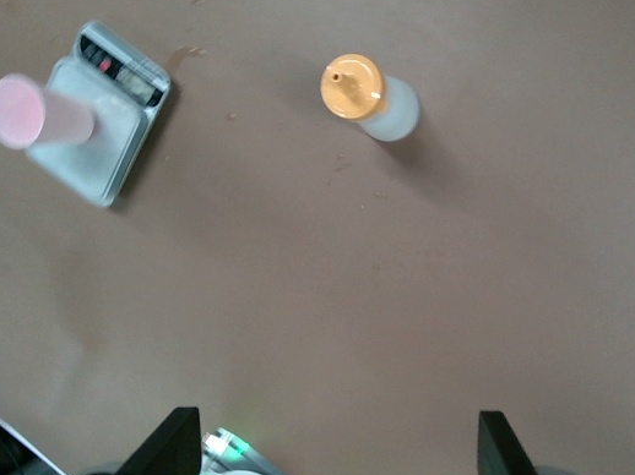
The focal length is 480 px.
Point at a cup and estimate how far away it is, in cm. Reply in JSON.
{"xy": [26, 114], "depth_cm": 52.6}
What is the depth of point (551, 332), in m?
0.544
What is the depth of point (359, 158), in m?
0.566
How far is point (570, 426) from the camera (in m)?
0.556
